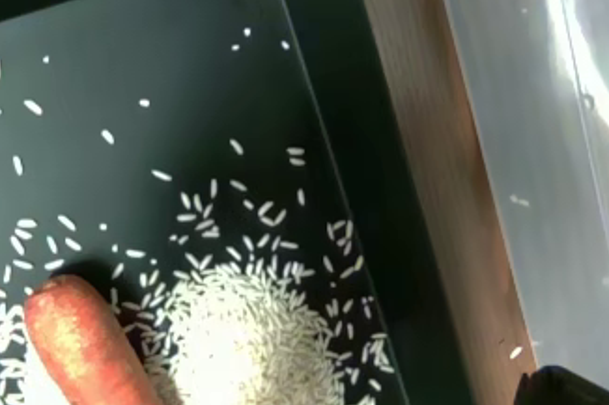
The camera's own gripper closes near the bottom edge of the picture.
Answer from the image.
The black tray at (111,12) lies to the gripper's left.
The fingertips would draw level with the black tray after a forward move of 149 millimeters.
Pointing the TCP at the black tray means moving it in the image up.
